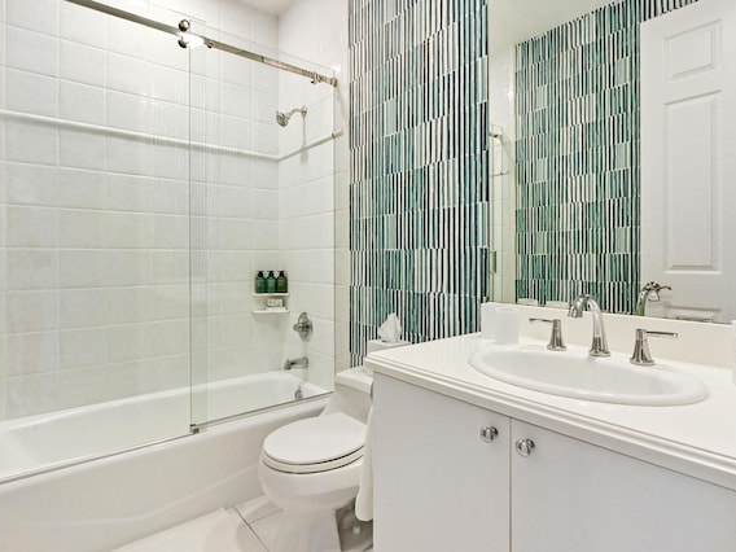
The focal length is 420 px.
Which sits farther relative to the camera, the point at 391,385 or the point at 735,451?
the point at 391,385

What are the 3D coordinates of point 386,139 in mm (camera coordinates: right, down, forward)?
(84, -618, 1893)

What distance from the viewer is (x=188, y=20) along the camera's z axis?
194 centimetres

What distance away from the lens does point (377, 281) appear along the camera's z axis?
1.95 m

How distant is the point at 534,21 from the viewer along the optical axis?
4.36 feet

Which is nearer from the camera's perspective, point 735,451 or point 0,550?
point 735,451

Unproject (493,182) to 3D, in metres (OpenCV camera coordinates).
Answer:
(0.44, -0.33, 1.46)

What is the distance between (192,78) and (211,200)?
586mm

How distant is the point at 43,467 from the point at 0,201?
1.09 meters

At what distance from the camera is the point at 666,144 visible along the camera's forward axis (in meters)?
1.04

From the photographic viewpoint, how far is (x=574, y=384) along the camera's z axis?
3.42 feet

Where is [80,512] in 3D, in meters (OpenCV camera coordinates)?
(-1.01, 0.84, 1.46)

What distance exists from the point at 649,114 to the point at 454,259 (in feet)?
2.42

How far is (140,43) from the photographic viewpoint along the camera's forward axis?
6.49 ft

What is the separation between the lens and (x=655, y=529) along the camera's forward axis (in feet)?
1.92

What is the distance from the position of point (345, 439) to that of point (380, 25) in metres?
1.79

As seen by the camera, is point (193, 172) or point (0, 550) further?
point (193, 172)

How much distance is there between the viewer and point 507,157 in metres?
1.42

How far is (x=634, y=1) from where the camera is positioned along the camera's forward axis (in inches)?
43.5

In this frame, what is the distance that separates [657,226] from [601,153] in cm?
25

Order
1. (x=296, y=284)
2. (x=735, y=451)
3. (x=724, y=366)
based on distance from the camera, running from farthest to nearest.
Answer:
(x=296, y=284)
(x=724, y=366)
(x=735, y=451)

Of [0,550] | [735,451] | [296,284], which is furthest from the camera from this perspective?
[296,284]

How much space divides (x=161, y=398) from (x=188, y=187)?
103 centimetres
